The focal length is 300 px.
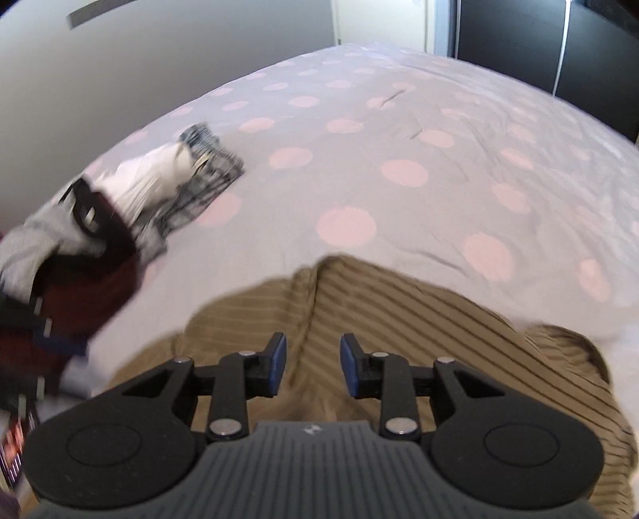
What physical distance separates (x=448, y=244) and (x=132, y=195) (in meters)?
0.396

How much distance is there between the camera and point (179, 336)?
0.262 meters

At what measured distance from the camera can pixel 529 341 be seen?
8.18 inches

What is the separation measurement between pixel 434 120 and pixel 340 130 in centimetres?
20.5

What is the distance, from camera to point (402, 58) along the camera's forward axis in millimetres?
870

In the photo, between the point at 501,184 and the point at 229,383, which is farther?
the point at 501,184

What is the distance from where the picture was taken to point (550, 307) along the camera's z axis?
26.2 centimetres

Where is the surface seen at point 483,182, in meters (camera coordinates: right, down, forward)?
(0.257, -0.134, 0.397)

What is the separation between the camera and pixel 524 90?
0.708 metres

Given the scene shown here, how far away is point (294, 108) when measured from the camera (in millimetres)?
599

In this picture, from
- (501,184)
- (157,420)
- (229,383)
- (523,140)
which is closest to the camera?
(157,420)

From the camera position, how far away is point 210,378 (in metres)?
0.085

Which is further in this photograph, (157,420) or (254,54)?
(254,54)

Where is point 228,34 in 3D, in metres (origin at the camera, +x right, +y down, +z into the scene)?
(-0.526, -1.393, 1.314)

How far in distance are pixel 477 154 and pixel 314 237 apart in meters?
0.344

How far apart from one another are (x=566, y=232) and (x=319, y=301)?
0.377m

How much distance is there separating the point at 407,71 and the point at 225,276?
845 millimetres

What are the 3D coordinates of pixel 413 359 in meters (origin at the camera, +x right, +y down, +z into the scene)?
(0.077, 0.072, 0.224)

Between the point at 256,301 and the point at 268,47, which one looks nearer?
the point at 256,301

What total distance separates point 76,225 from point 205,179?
0.658ft

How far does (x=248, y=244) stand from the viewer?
13.75 inches

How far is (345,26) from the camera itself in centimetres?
178.7

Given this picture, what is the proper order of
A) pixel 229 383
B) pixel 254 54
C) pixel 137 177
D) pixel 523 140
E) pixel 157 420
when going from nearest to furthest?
pixel 157 420 < pixel 229 383 < pixel 137 177 < pixel 523 140 < pixel 254 54
